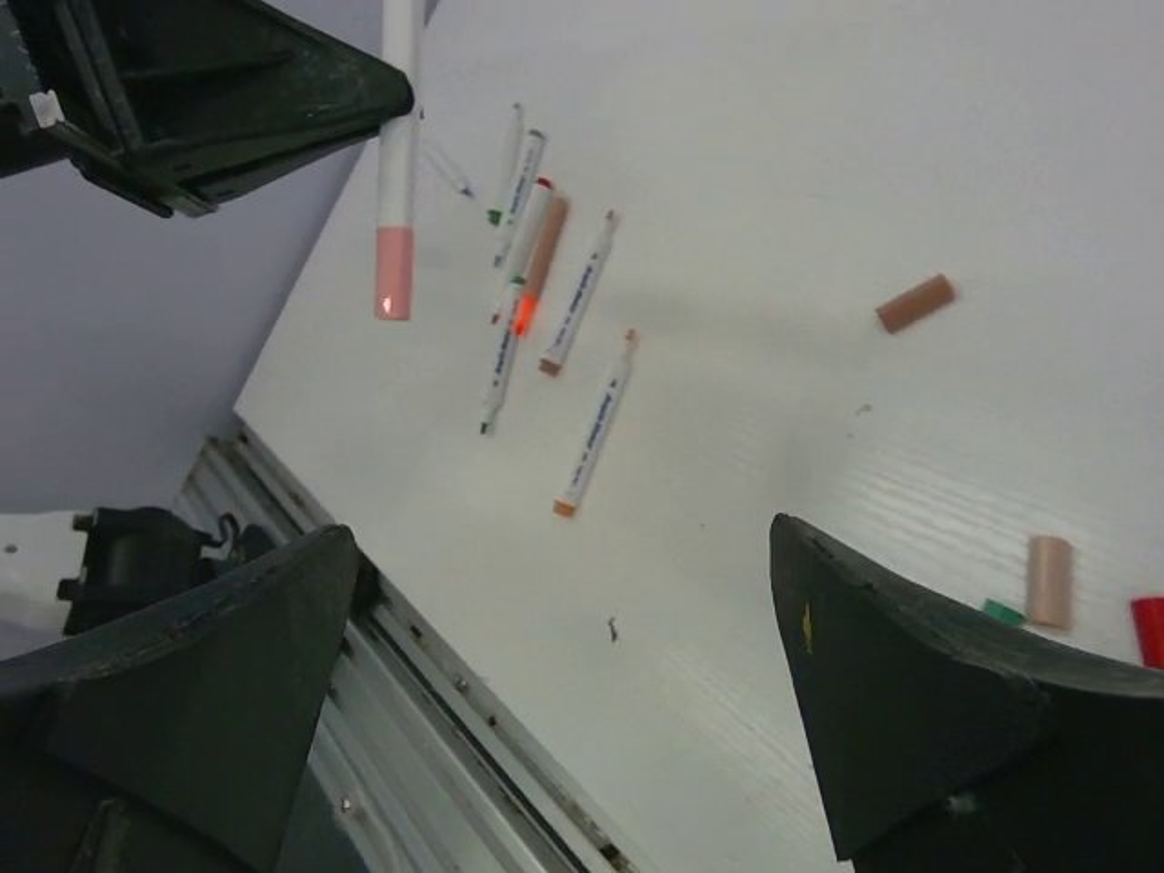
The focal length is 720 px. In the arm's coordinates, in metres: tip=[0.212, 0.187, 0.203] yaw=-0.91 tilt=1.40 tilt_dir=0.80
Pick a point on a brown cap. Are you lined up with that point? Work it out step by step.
Brown cap: at (1048, 562)
Where the gripper would land if it went straight down: (873, 657)
Offset right in the picture ≈ 0.066 m
Offset up in the picture ≈ 0.022 m
Picture right, in the arm's axes = (cos(yaw), sin(yaw)) = (cos(-0.91), sin(-0.91)) = (0.614, -0.790)
Picture up, in the arm's axes = (-sin(yaw), cos(yaw)) = (0.790, 0.614)
Move = offset right × picture right + offset up × picture up = 0.066 × (0.614, -0.790) + 0.022 × (0.790, 0.614) = (0.058, -0.039) m
Goal = tip + move = (0.212, 0.187) + (0.058, -0.039) = (0.270, 0.148) m
Length of the move = √(0.058² + (-0.039)²) = 0.070 m
Lined up (within 0.02 m)? 0.070 ≥ 0.02, so no
